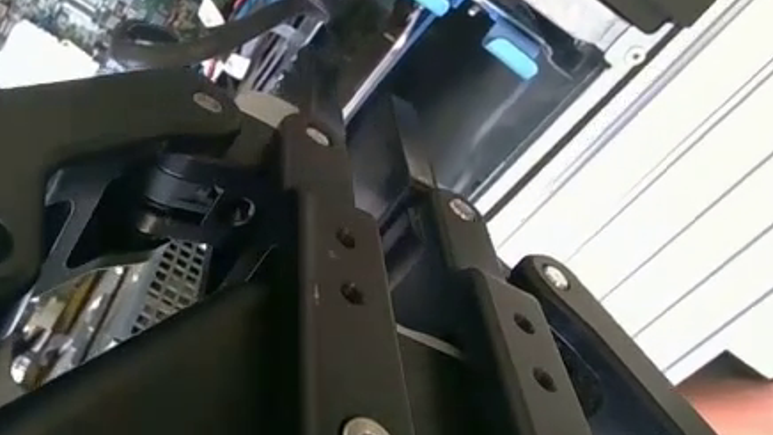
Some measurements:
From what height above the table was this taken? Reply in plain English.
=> The camera is at 33.2 cm.
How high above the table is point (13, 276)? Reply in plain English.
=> Its height is 28.1 cm.
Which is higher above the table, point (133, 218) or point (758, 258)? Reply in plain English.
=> Point (133, 218) is higher.
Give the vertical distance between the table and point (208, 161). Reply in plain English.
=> It's 24.3 cm up.
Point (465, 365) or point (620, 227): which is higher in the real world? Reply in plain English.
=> Point (465, 365) is higher.
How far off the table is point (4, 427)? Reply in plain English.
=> Its height is 29.4 cm.
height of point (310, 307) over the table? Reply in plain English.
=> Its height is 27.3 cm.
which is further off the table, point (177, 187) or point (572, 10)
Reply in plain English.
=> Point (177, 187) is higher.
